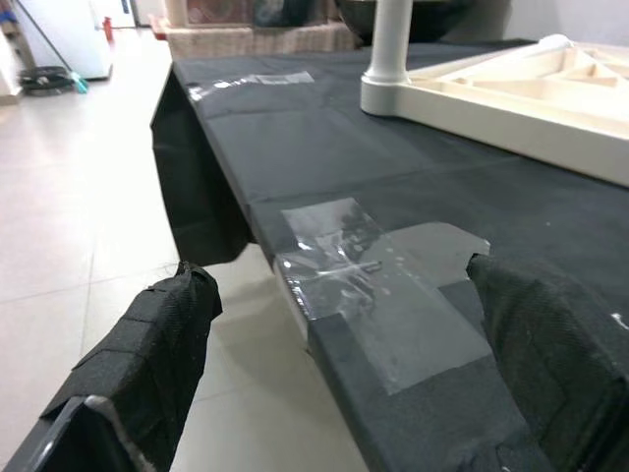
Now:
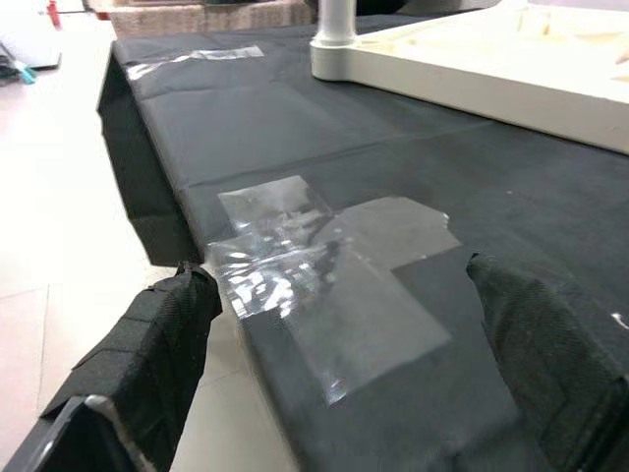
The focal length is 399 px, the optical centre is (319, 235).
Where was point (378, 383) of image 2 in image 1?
[429, 383]
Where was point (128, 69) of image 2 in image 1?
[189, 90]
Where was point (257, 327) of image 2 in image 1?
[322, 329]
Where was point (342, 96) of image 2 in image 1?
[388, 125]
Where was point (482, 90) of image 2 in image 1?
[522, 126]
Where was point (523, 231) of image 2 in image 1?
[559, 261]
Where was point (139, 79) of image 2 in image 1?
[200, 99]
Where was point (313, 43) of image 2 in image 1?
[363, 79]
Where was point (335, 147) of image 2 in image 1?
[384, 173]
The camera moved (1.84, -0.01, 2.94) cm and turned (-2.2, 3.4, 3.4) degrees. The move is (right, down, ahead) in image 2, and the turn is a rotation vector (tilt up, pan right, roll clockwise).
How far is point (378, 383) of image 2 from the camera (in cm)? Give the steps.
Match in image 1: (429, 383)
Lens distortion: small
Without the rotation = (429, 383) rotated by (2.2, -3.4, -3.4) degrees = (411, 358)
Disparity in x = 411 - 378 = 33 px
Pixels from centre = 411 - 319 = 92 px
Depth = (focal length * move right - pixels from centre * move ahead) / disparity = (399 * 1.84 - 92 * 2.94) / 33 = (734.16 - 270.48) / 33 = 463.68 / 33 = 14.1 cm
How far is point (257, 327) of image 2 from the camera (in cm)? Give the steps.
Match in image 1: (322, 329)
Lens distortion: small
Without the rotation = (322, 329) rotated by (2.2, -3.4, -3.4) degrees = (303, 313)
Disparity in x = 303 - 257 = 46 px
Pixels from centre = 303 - 319 = -16 px
Depth = (focal length * move right - pixels from centre * move ahead) / disparity = (399 * 1.84 - (-16) * 2.94) / 46 = (734.16 - (-47.04)) / 46 = 781.2 / 46 = 17.0 cm
